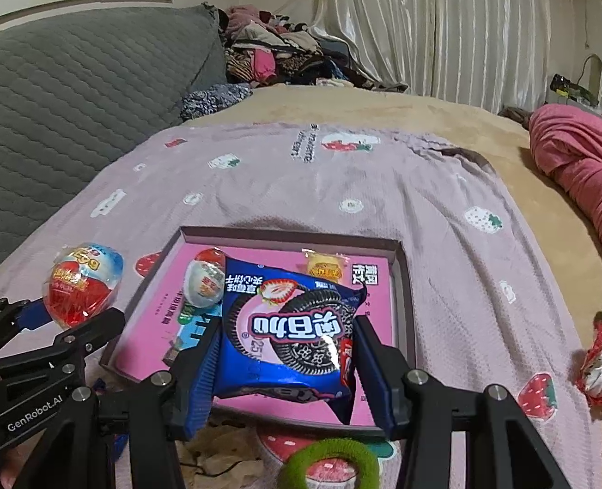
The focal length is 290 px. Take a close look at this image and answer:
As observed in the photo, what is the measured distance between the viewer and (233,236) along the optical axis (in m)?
0.379

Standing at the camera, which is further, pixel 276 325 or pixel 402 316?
pixel 402 316

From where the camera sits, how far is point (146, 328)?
28.7 centimetres

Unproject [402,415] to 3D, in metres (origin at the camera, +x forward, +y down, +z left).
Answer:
(0.061, 0.044, -0.027)

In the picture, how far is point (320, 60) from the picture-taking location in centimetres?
150.9

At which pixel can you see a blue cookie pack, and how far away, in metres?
(293,324), 0.102 metres

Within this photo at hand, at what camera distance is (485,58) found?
5.538 ft

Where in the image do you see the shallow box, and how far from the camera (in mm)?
[404, 297], 293 mm

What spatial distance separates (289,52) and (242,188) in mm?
1496

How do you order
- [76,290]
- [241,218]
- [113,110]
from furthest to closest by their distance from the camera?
[113,110]
[241,218]
[76,290]

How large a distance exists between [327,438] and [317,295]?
6.30 inches

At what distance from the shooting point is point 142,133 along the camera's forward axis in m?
0.846

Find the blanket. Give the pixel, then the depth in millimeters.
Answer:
(455, 250), 356 millimeters

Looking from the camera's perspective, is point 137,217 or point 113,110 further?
point 113,110

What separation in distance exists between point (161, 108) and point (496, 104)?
2.686 m

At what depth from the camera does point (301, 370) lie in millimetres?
90

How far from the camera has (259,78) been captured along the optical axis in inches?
55.37

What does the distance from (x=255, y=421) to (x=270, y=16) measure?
7.283 feet

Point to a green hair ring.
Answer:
[328,479]

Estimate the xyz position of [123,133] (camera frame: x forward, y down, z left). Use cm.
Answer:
(75.9, -37.6, 58.7)

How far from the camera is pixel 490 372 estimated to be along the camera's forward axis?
22.1 centimetres
